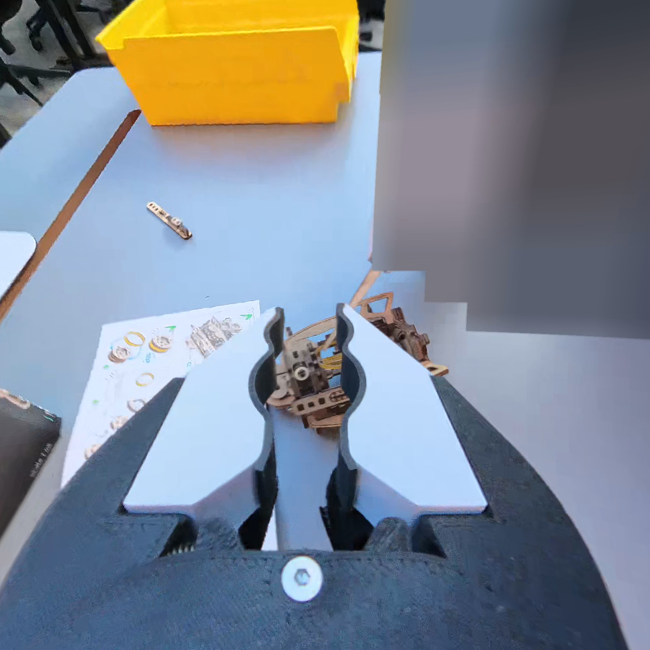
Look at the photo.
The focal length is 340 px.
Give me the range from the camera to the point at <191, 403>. That's 3.3 in.
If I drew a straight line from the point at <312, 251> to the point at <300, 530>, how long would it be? The distance is about 9.5 in.
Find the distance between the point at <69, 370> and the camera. 10.9 in or so.
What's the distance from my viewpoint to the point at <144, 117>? That's 20.0 in.
